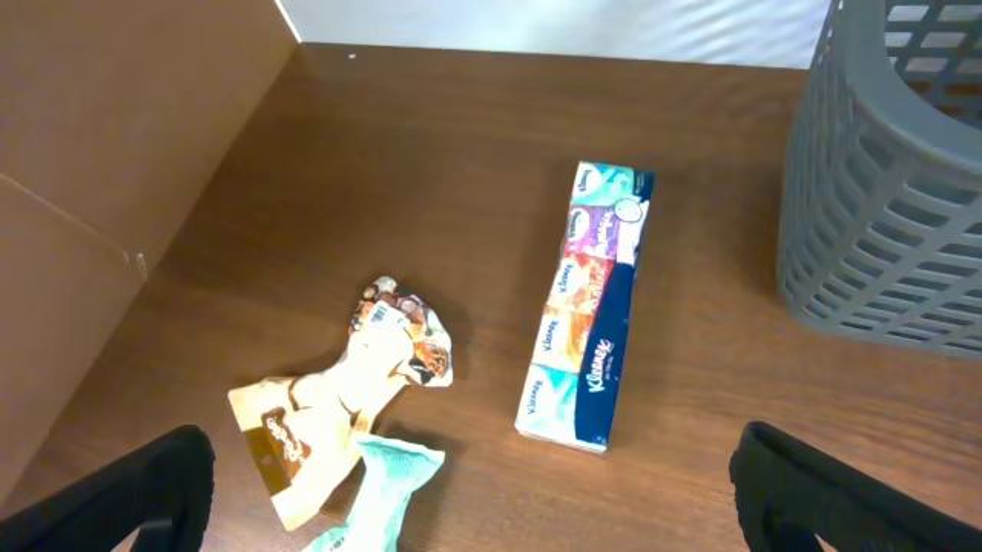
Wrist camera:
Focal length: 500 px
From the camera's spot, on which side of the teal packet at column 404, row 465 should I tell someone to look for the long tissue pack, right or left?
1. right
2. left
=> 1
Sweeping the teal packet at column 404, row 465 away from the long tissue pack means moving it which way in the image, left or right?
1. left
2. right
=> 1
